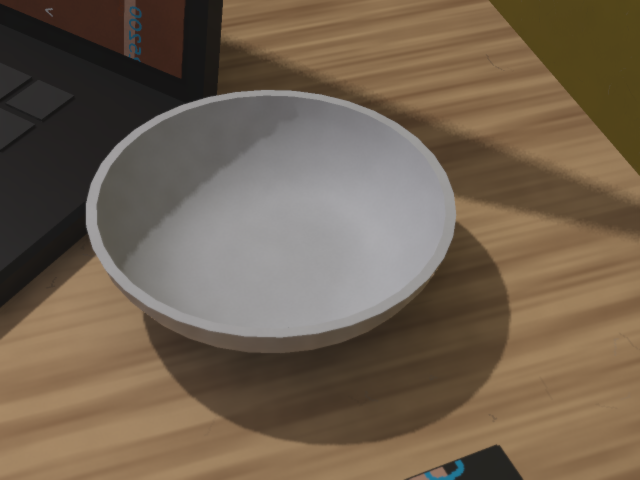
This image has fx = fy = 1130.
[INFO] the bowl near (270, 219) observed depth (m): 0.351
[INFO] the spot at (135, 95) depth (m): 0.382
[INFO] the spot at (59, 333) distance to camera (m): 0.320
[INFO] estimated 3D distance, the spot at (207, 11) to the bowl near (270, 219) (m): 0.069
[INFO] measured depth of the spot at (394, 269) (m): 0.330
[INFO] larger camera distance the spot at (77, 36) or the spot at (439, 228): spot at (77, 36)
